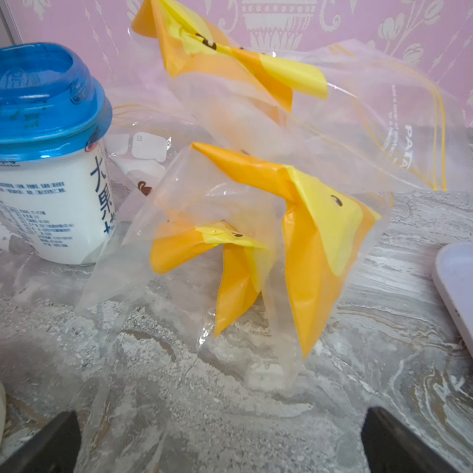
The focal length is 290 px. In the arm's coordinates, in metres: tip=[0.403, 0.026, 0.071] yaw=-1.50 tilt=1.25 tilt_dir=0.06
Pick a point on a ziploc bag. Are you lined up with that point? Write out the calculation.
Ziploc bag: at (241, 228)
Spot straight below the gripper: (220, 467)
Gap right in the image: about 0.010 m
Gap up in the image: about 0.086 m
Image right, in the arm's axes = (cos(yaw), sin(yaw)) = (cos(-1.50), sin(-1.50)) = (0.071, -0.997)
Image up, in the arm's axes = (-sin(yaw), cos(yaw)) = (0.997, 0.071)
Move = gap right * image right + gap up * image up = 0.010 * (0.071, -0.997) + 0.086 * (0.997, 0.071) = (0.086, -0.004) m
Goal = tip + move = (0.403, 0.026) + (0.086, -0.004) = (0.489, 0.022) m
Distance to move = sqrt(0.086^2 + (-0.004)^2) = 0.086 m
Lined up (within 0.02 m)? 0.086 >= 0.02, so no
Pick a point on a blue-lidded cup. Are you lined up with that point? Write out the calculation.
Blue-lidded cup: at (12, 108)
Spot straight below the gripper: (220, 467)
Gap right in the image: about -0.102 m
Gap up in the image: about 0.116 m
Image right, in the arm's axes = (cos(yaw), sin(yaw)) = (cos(-1.50), sin(-1.50)) = (0.071, -0.997)
Image up, in the arm's axes = (-sin(yaw), cos(yaw)) = (0.997, 0.071)
Move = gap right * image right + gap up * image up = -0.102 * (0.071, -0.997) + 0.116 * (0.997, 0.071) = (0.108, 0.110) m
Goal = tip + move = (0.403, 0.026) + (0.108, 0.110) = (0.511, 0.136) m
Distance to move = sqrt(0.108^2 + 0.110^2) = 0.154 m
Lined up (within 0.02 m)? 0.154 >= 0.02, so no
